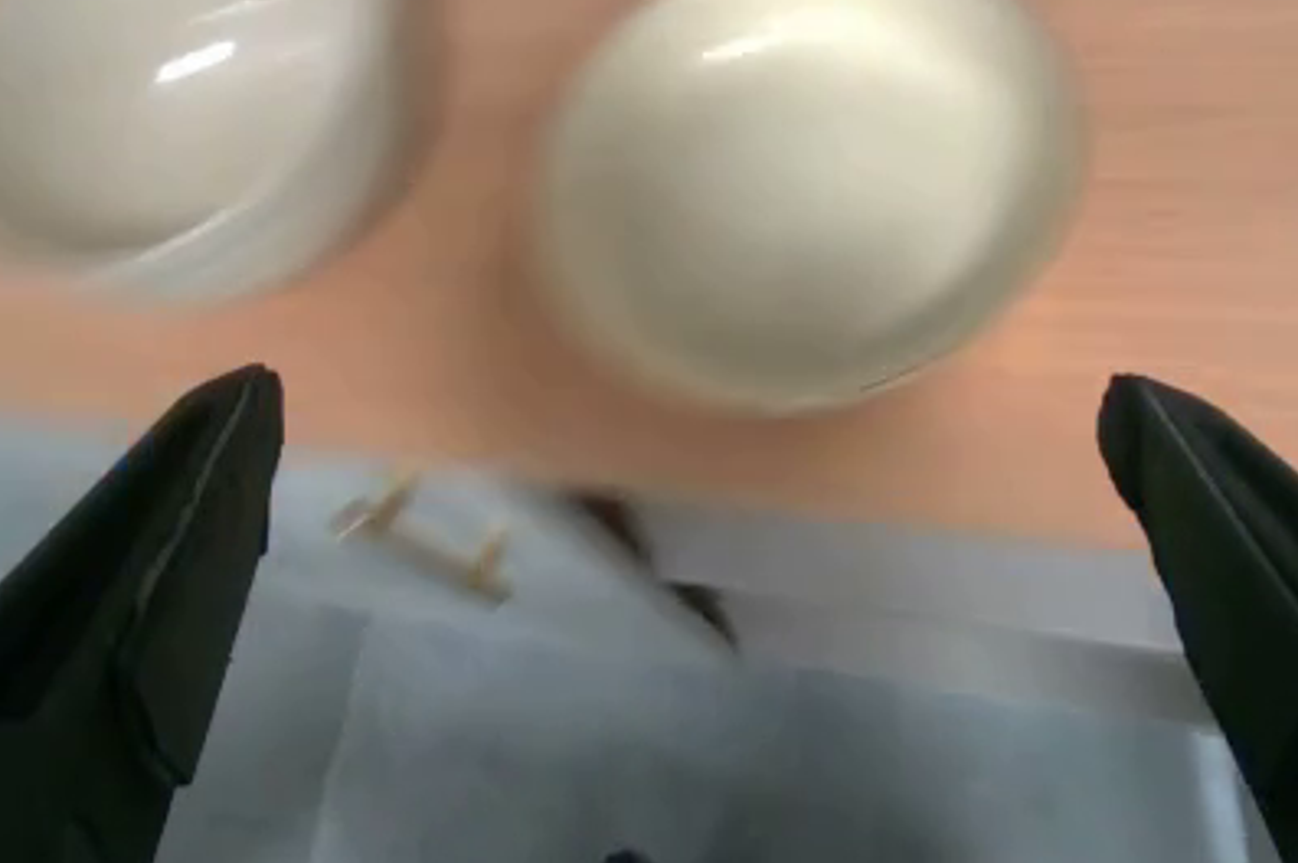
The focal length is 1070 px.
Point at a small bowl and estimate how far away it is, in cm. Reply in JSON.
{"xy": [815, 142], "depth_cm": 32.9}
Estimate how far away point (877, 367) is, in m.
0.294
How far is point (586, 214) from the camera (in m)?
0.347
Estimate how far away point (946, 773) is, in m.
0.937
